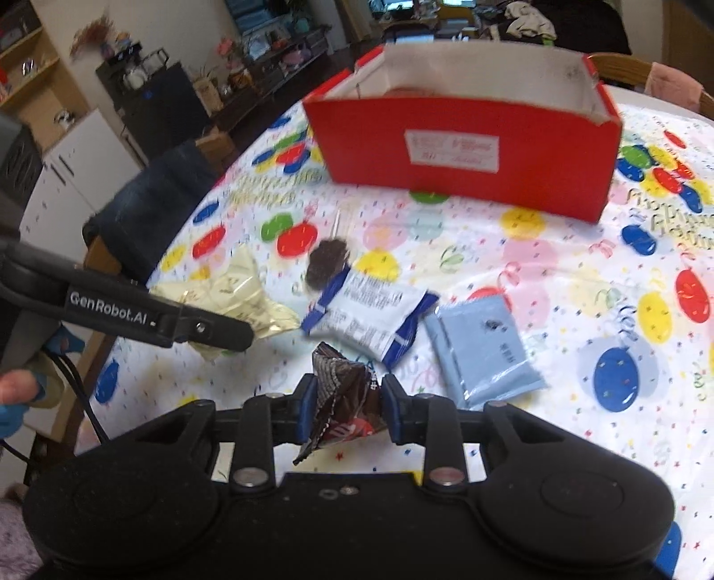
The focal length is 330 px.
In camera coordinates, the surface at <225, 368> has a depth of 0.260 meters.
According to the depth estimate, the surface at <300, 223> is 0.337 meters from the camera.
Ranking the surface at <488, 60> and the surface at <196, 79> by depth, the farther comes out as the surface at <196, 79>.
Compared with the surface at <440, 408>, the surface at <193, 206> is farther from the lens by 0.499 meters.
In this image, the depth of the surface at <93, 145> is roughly 1.288 meters.
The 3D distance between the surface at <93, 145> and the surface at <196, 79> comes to 1.252 meters.
